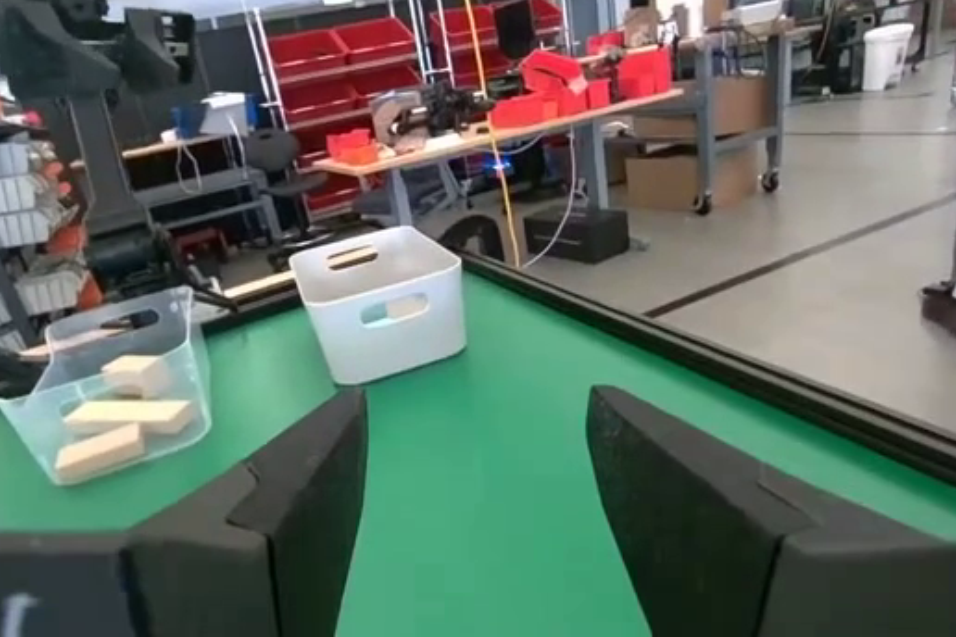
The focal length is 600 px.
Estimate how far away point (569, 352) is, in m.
0.492
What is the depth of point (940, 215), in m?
2.633
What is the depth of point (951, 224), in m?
2.528
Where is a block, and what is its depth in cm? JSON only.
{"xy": [88, 458], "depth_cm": 43.4}
